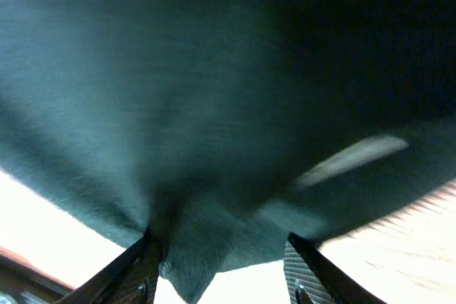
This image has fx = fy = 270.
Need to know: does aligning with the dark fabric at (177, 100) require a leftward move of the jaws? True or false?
True
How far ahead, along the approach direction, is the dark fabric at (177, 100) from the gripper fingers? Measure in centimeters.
Around 2.8 cm forward.
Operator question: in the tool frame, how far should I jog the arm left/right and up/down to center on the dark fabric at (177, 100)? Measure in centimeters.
Go 1.6 cm left and 4.6 cm up.
